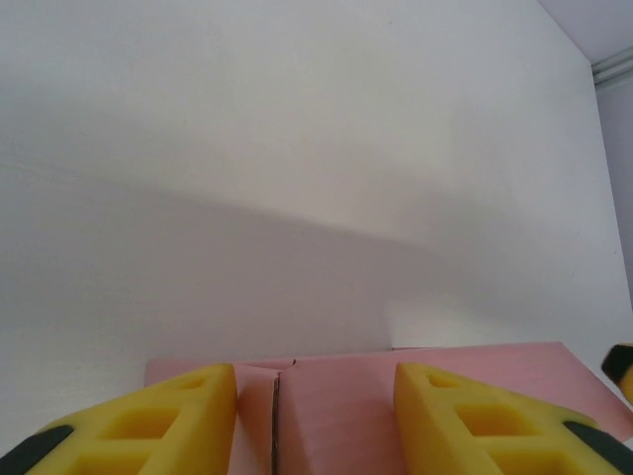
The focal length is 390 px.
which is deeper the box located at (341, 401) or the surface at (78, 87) The surface at (78, 87)
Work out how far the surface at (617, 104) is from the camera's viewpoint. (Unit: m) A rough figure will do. Around 0.66 m
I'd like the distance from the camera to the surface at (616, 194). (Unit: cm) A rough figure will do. Around 63 cm
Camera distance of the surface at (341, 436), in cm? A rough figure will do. Around 8 cm
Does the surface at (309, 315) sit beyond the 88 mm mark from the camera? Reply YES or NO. YES
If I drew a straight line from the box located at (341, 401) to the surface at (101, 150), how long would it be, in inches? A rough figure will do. Around 6 in
